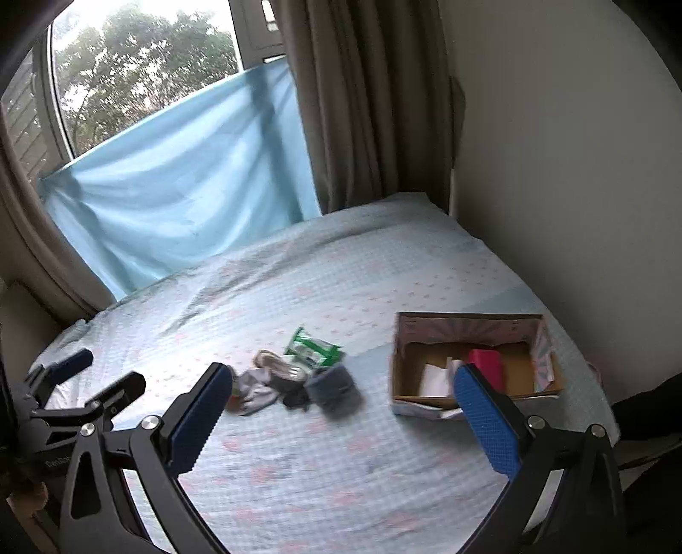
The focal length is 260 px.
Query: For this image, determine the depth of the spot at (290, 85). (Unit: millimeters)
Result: 712 millimeters.
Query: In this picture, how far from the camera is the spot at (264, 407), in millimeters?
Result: 500 millimeters.
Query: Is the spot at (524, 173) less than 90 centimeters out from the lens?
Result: Yes.
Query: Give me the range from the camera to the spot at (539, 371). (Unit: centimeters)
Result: 38.9 centimeters.
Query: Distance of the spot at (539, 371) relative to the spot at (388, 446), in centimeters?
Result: 32.8 centimeters.
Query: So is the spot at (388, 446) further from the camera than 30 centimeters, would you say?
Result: Yes.
